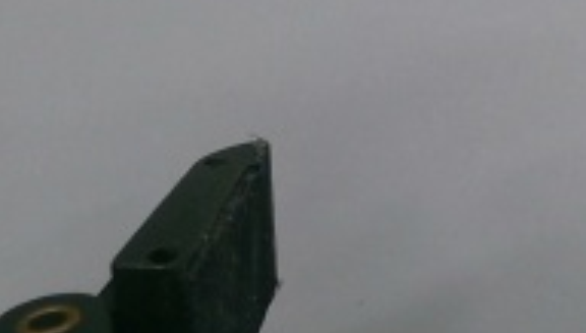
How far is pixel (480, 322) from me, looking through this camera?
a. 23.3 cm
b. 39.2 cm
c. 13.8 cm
c. 13.8 cm
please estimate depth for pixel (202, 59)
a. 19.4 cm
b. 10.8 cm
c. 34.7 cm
a. 19.4 cm
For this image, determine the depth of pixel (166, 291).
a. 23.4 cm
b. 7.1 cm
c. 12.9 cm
b. 7.1 cm
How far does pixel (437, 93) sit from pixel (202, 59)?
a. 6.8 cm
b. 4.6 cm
a. 6.8 cm
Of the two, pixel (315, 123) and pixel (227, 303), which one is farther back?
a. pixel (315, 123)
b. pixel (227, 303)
a. pixel (315, 123)
